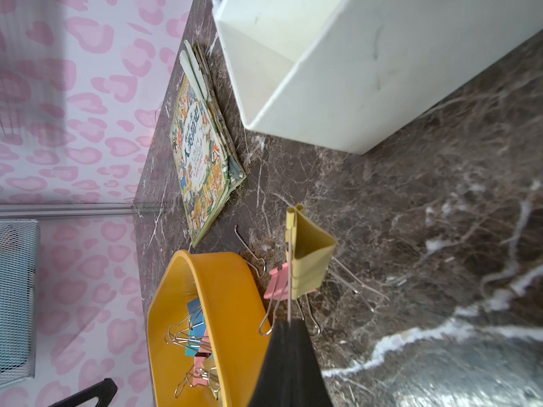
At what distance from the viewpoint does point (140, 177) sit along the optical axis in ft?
2.463

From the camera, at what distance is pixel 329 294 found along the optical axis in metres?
0.173

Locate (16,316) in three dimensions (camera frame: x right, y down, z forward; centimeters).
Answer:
(-55.5, 23.0, 53.4)

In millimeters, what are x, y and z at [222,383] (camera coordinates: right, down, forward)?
(-35, 122, 168)

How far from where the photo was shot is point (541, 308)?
0.289ft

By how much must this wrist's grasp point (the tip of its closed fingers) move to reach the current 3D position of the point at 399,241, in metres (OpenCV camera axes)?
(0.070, -0.029, 0.038)

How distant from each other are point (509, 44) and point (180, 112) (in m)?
0.422

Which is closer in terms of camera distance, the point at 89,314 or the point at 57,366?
the point at 57,366

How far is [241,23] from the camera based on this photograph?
11.5 cm

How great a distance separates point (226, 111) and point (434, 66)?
245 mm

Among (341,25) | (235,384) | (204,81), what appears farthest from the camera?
(204,81)

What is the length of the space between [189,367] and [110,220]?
2.190 ft

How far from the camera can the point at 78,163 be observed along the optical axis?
2.092ft

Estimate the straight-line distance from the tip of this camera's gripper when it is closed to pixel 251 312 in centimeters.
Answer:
13.0

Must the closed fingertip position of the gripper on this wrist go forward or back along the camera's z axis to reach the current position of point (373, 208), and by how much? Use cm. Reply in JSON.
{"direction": "forward", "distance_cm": 5.0}

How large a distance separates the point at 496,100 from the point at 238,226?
239mm

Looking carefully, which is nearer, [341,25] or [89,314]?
[341,25]

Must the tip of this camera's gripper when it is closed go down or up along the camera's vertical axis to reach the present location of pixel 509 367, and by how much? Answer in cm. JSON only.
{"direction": "down", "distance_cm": 1.8}

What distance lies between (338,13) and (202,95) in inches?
11.21

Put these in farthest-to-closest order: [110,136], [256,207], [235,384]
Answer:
[110,136] > [256,207] > [235,384]

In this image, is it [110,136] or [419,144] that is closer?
[419,144]

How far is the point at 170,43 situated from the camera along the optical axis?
0.453 meters

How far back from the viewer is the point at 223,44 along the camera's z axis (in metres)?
0.109

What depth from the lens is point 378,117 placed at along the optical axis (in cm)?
11.2

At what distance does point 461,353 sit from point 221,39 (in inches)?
7.40

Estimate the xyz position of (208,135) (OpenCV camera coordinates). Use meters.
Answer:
(-0.083, -0.085, 0.312)

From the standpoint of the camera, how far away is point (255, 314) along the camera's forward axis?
8.49 inches
